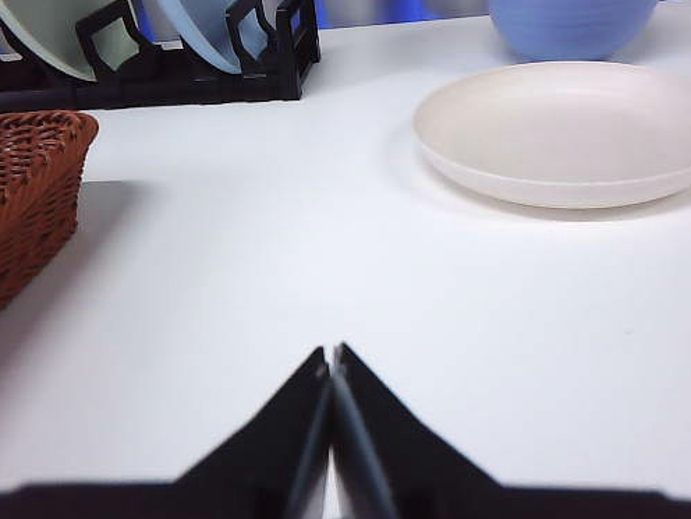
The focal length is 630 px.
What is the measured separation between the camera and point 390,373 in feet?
0.93

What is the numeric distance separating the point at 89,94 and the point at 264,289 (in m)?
0.38

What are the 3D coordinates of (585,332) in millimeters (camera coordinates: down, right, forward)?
(33, 110, 291)

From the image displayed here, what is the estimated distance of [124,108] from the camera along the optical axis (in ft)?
1.99

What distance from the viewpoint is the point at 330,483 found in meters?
0.23

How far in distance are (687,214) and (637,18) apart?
239 mm

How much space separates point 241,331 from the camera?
31.6 cm

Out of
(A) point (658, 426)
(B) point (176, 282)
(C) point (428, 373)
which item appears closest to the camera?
(A) point (658, 426)

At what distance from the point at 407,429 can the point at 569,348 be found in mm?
211

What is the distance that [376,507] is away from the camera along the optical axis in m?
0.09

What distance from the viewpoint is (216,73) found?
58.7 centimetres

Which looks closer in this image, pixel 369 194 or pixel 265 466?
pixel 265 466

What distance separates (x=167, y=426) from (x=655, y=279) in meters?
0.24

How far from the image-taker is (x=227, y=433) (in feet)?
0.86

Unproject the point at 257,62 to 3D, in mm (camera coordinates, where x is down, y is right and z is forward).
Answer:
(-184, -83, 580)

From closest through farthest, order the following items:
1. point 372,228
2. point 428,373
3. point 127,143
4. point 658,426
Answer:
point 658,426
point 428,373
point 372,228
point 127,143

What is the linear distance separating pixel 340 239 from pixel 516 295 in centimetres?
11.1

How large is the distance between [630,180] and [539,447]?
0.562ft

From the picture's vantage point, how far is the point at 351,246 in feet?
1.21

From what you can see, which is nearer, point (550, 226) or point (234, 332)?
point (234, 332)

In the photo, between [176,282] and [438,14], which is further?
[438,14]

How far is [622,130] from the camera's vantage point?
1.452ft

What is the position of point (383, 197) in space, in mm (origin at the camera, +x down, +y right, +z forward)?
(-41, 25, 414)
